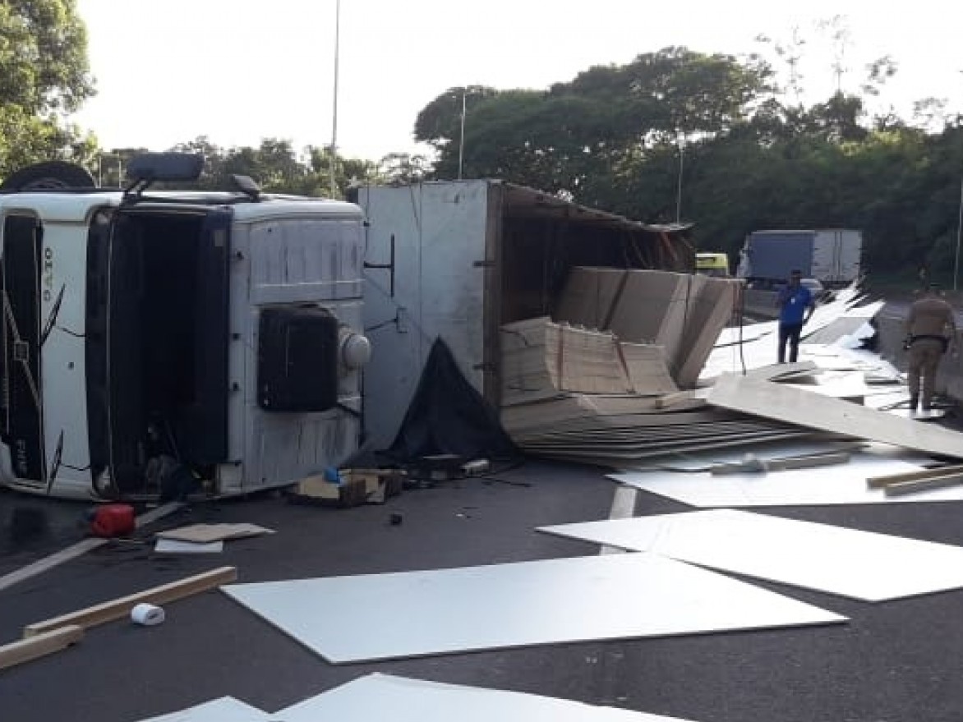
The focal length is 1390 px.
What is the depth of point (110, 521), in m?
8.883
